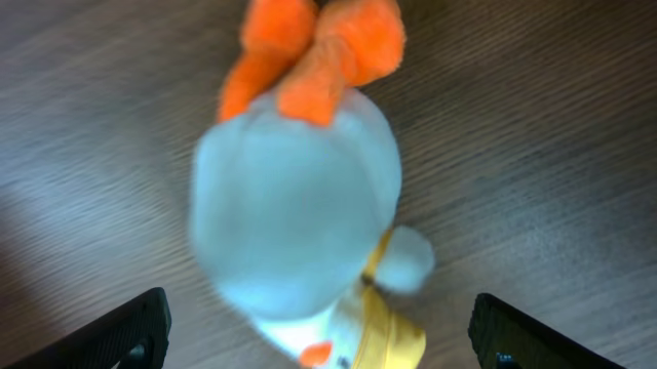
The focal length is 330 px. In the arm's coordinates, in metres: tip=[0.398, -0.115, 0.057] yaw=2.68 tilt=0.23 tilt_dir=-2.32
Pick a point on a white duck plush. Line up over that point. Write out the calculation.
White duck plush: pixel (300, 245)
Going straight down, the gripper lands at: (323, 289)
Offset right in the picture: about -0.008 m
Offset up in the picture: about 0.015 m
Picture right, in the arm's axes = (cos(yaw), sin(yaw)) = (cos(2.68), sin(2.68)) = (-0.895, 0.445)
Picture up, in the arm's axes = (-sin(yaw), cos(yaw)) = (-0.445, -0.895)
Move = offset right * picture right + offset up * picture up = -0.008 * (-0.895, 0.445) + 0.015 * (-0.445, -0.895) = (0.000, -0.017) m
Goal = tip + move = (0.398, -0.115) + (0.000, -0.017) = (0.398, -0.132) m
Length of the move = sqrt(0.000^2 + (-0.017)^2) = 0.017 m
Lined up already (within 0.02 m)? 0.017 < 0.02, so yes
